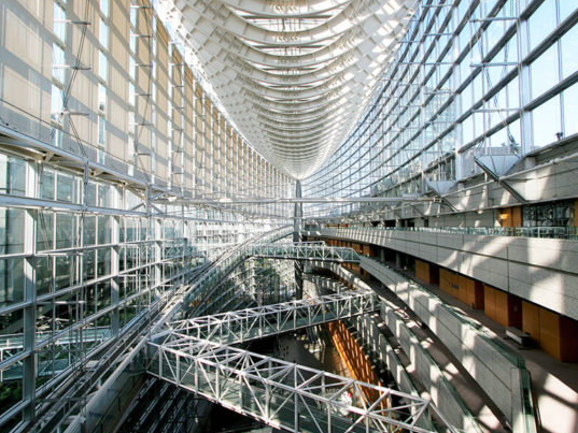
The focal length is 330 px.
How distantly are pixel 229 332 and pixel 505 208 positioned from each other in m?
12.0

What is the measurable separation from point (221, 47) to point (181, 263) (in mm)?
10243

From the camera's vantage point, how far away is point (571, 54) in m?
8.47

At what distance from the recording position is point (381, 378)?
15.7m

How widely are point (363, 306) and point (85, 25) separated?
16697 mm

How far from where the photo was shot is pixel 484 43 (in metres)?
13.6

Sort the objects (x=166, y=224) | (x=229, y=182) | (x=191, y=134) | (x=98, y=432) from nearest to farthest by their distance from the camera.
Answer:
(x=98, y=432) → (x=166, y=224) → (x=191, y=134) → (x=229, y=182)

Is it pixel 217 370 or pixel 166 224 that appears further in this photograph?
pixel 166 224

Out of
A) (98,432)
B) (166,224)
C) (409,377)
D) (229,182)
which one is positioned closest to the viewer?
(98,432)

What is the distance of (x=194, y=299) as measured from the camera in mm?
17040

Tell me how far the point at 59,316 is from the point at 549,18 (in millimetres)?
15125

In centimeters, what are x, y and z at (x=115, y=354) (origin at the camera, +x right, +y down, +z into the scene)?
(-521, 415, 981)

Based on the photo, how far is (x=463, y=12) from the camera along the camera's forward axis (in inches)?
633

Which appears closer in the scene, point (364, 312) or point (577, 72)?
point (577, 72)

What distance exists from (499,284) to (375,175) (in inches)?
1122

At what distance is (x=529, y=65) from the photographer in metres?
10.6

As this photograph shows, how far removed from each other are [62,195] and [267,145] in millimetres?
27758

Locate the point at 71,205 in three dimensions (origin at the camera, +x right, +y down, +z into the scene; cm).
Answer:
(-475, -23, 720)

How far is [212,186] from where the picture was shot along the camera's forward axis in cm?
2386

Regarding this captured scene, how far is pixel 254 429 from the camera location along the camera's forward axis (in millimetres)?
15028

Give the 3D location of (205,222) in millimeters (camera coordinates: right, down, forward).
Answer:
(-5508, 449, 21524)

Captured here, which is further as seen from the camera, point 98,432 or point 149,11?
point 149,11

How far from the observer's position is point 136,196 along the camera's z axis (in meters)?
12.1
